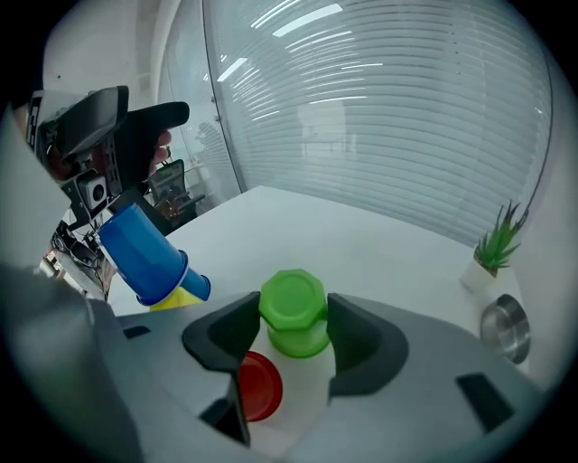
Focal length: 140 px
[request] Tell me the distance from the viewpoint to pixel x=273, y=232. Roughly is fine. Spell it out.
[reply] ten inches
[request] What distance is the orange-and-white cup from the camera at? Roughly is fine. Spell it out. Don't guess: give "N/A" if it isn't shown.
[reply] N/A
